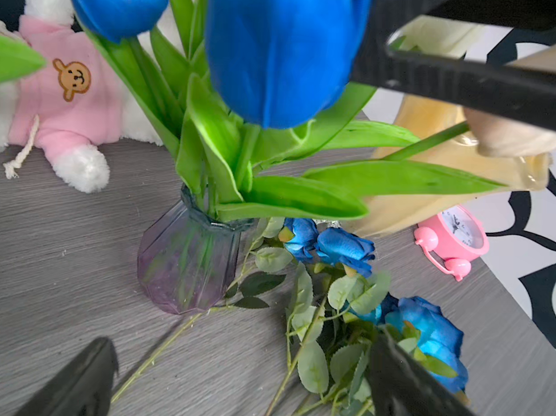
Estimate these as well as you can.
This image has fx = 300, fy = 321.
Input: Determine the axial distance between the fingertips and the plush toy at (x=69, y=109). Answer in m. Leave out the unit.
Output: 0.245
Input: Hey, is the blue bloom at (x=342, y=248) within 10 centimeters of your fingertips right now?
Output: no
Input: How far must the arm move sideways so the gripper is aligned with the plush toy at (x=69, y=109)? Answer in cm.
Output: left: 17.2
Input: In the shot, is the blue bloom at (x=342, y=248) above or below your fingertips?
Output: above
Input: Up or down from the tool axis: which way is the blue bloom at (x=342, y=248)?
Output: down
